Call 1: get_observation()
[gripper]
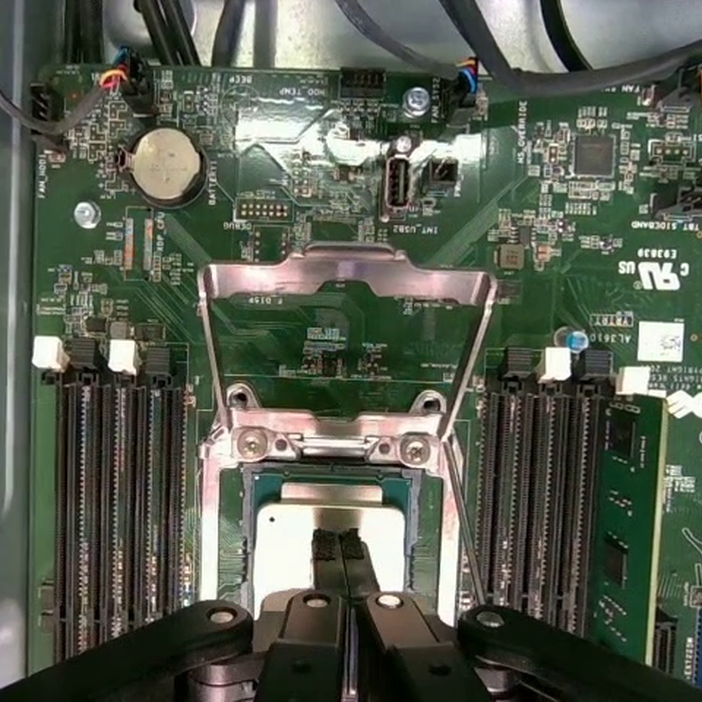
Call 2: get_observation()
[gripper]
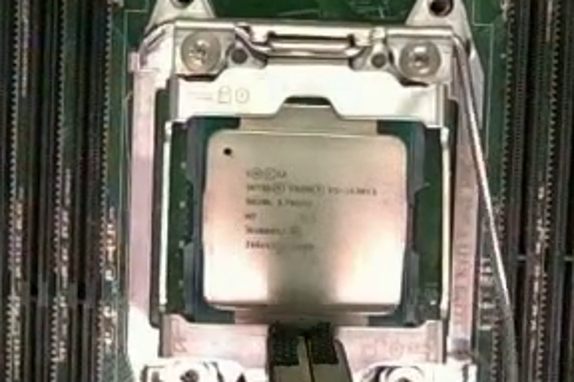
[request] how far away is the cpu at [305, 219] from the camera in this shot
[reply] I'd say 6.6 in.
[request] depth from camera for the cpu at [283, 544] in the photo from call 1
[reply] 6.4 in or so.
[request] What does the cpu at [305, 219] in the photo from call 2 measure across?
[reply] It measures about 1.7 in.
